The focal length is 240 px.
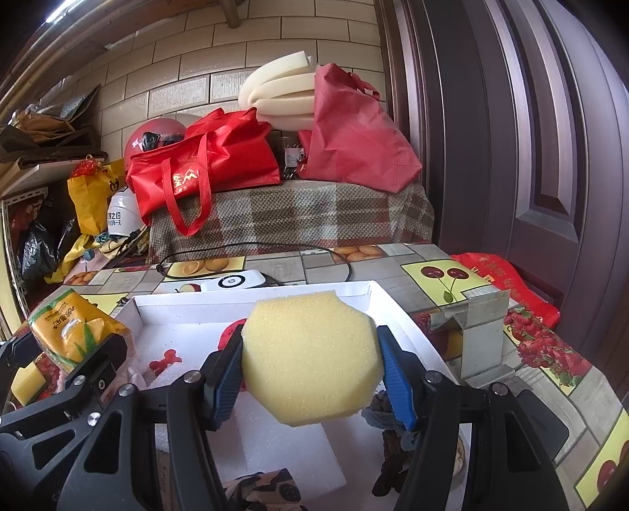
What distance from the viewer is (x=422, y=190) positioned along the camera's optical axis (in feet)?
1.68

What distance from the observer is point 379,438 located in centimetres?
13.4

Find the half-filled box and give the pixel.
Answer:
[252,305]

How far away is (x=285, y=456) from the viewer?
0.12 meters

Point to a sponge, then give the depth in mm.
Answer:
[313, 360], 93 mm

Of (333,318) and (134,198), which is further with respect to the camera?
(134,198)

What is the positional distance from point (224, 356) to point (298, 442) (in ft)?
0.33

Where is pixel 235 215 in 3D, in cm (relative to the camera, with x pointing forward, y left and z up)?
(53.4, 17.8, 11.8)

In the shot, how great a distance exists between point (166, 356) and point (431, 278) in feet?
1.20

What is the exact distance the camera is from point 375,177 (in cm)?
48.5

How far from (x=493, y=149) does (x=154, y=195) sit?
34.95 inches

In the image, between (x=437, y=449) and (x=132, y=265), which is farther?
(x=132, y=265)

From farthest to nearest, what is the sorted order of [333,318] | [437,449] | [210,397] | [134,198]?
[134,198] → [333,318] → [210,397] → [437,449]

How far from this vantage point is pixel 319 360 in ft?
0.31

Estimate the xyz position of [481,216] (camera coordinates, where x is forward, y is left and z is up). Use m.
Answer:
(0.560, -0.483, 0.142)

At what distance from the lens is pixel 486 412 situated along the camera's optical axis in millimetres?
54

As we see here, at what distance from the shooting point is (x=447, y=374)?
13.9 centimetres

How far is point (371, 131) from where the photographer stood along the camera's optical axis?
1.550 ft

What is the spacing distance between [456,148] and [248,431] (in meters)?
0.68
